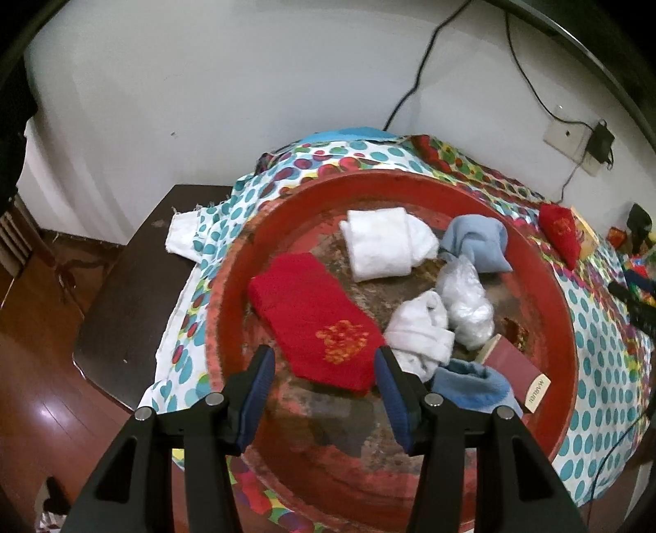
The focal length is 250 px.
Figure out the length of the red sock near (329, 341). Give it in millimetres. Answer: 100 millimeters.
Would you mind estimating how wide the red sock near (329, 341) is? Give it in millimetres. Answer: 53 millimeters.
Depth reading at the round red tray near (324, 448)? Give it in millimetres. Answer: 140 millimeters.
